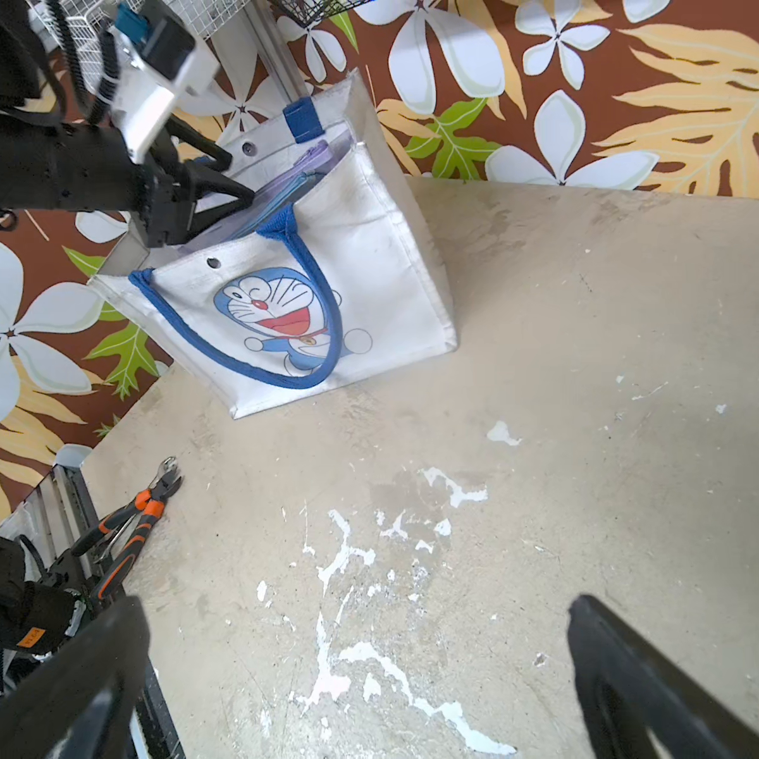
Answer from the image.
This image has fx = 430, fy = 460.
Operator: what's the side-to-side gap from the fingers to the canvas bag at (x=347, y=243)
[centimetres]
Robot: 1.0 centimetres left
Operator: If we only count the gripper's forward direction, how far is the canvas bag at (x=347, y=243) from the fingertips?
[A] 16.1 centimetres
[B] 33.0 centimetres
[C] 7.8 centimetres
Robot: [B] 33.0 centimetres
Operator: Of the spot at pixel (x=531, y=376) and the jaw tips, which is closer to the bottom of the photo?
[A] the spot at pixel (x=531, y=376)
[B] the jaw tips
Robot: [B] the jaw tips
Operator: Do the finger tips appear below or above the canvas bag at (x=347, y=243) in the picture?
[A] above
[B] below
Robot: [B] below
